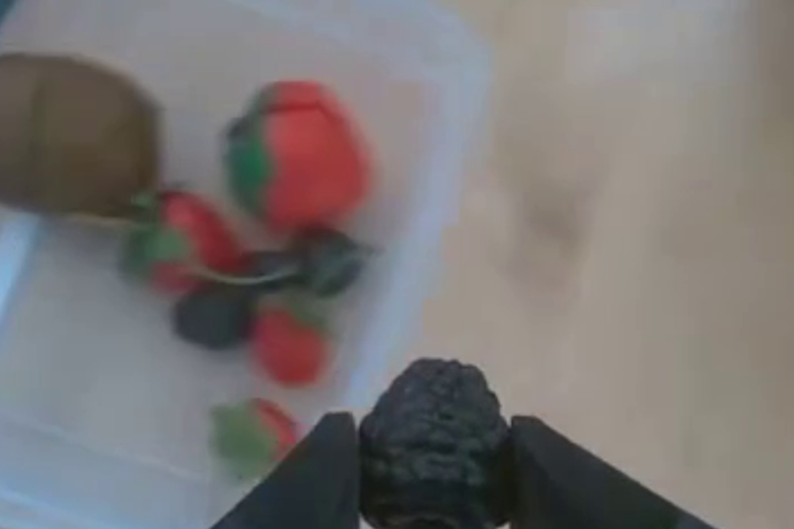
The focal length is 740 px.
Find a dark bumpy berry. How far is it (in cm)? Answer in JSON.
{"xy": [433, 426], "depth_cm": 9.6}
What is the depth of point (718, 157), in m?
0.286
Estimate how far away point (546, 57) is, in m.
0.292
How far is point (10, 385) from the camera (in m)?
0.242
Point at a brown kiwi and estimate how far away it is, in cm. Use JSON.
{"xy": [50, 125], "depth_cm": 21.1}
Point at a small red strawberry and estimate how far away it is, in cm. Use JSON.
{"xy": [256, 432], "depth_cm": 24.0}
